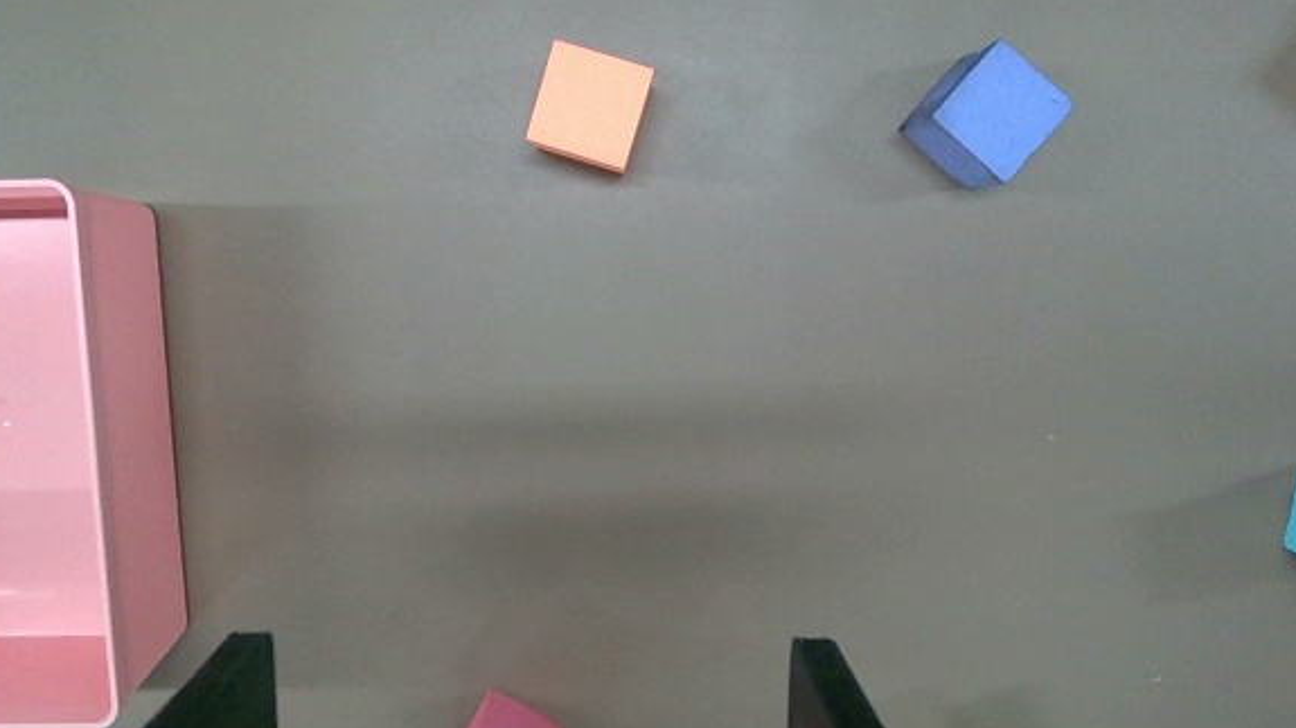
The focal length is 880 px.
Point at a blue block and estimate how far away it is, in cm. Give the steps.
Location: (992, 109)
Edge pixels: (941, 168), (1033, 66)
Apparent size = √((1033 - 941)² + (168 - 66)²) = 137 px
Real size ≈ 7.7 cm
Distance from the camera = focal length · real size / apparent size = 880 · 7.7 / 137 = 49.5 cm
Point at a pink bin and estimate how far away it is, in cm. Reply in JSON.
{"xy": [25, 605], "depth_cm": 60.6}
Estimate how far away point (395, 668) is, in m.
0.608
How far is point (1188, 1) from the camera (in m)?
0.545
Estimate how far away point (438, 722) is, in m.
0.611
